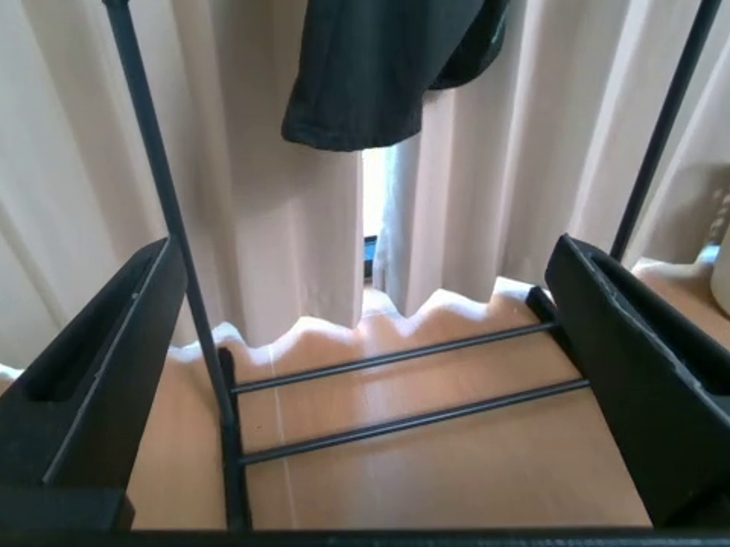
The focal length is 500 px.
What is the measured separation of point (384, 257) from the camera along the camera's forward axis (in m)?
1.122

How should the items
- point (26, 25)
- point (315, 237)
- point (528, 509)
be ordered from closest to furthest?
point (26, 25), point (528, 509), point (315, 237)

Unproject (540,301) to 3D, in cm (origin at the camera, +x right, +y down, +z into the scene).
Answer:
(41.7, 6.6, 122.8)

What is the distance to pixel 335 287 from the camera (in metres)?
1.095

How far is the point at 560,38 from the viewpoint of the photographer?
35.96 inches

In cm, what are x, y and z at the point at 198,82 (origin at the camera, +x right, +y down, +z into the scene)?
(-25.8, -29.6, 75.6)

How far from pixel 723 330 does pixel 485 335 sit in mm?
534

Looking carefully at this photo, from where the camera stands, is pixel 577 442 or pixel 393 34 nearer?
pixel 393 34

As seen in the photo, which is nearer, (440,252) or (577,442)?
(577,442)

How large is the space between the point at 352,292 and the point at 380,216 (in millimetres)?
177

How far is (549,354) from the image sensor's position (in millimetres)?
1129

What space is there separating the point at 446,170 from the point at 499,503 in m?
0.613

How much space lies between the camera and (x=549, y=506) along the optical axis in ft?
2.827

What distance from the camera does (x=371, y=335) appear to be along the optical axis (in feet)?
3.856

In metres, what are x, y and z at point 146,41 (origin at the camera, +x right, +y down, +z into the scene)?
(-0.323, -0.343, 0.717)

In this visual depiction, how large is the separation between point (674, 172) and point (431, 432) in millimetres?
814

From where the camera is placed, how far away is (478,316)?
122.3 centimetres

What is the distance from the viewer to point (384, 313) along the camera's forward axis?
1230mm

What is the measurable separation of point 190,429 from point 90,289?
0.344 meters

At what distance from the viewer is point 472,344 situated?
3.759 feet

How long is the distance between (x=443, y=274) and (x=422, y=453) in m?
0.437

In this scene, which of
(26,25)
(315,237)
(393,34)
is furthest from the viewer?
(315,237)
